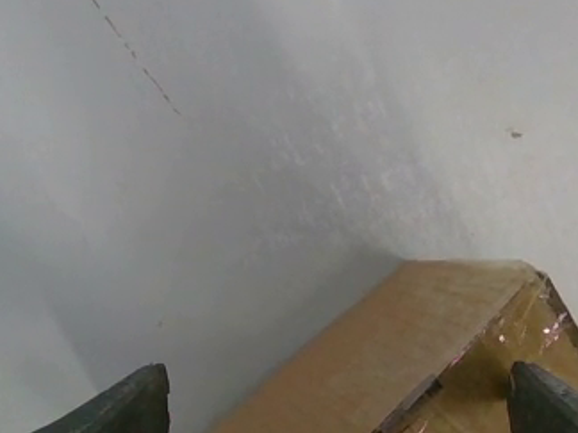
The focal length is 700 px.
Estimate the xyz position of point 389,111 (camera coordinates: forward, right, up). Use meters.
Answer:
(0.189, 0.027, 0.028)

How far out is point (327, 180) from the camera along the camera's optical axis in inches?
7.25

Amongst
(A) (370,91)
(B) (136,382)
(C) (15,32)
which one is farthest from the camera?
(A) (370,91)

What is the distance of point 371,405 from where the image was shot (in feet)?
0.467

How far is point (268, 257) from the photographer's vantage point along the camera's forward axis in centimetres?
18.0

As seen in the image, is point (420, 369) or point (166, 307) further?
point (166, 307)

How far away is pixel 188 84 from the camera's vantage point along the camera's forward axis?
6.73 inches

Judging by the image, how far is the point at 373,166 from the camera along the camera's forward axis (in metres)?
0.188

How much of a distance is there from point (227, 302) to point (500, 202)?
0.086 metres

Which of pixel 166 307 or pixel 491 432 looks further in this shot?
pixel 166 307

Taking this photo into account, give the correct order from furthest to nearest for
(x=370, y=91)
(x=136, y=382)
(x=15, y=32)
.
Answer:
(x=370, y=91), (x=15, y=32), (x=136, y=382)

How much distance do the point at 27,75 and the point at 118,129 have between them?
0.022 m

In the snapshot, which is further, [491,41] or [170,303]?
[491,41]

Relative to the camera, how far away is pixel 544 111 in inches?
8.10

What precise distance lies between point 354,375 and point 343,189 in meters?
0.052

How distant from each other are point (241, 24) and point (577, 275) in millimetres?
127

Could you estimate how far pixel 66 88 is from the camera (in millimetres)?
162

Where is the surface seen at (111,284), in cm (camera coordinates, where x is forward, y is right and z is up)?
(16.8, -4.2, -1.6)

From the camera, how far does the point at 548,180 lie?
0.208m

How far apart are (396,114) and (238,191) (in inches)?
1.91

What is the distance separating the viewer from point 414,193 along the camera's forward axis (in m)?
0.193

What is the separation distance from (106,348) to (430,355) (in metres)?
0.077

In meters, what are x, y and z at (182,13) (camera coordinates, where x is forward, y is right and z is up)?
(0.170, -0.024, 0.047)
